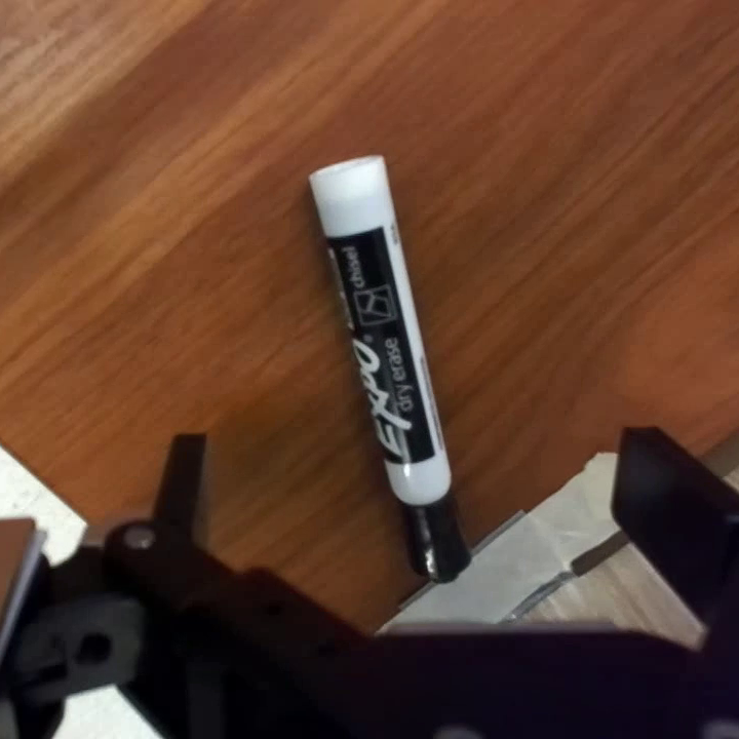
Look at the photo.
Quick check: width of the marker (cm)?
Answer: 1.8
